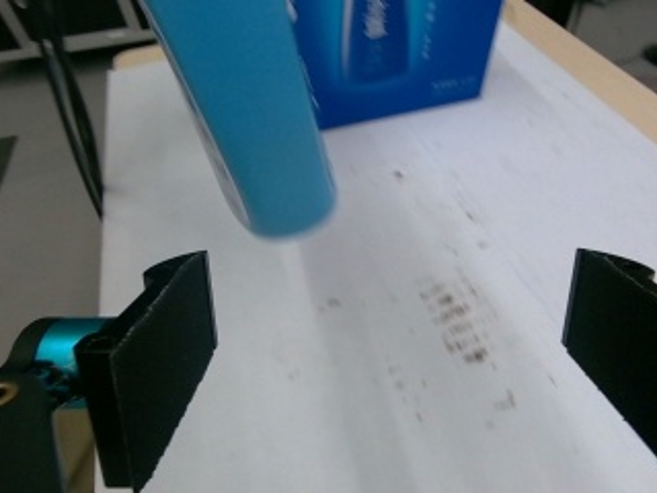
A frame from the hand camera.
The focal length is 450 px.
Where in the image do you see a stained white sheet, and how far from the camera (in centimeters)?
(442, 286), 32.1 cm

Locate a blue box and estimate the distance from the camera (centimeters).
(411, 52), 40.8 cm

Next: point (120, 399) or point (653, 226), which is closer to the camera?
point (120, 399)

From where the camera sits, does point (370, 206) lie nearer than point (44, 300)? True or false?
True

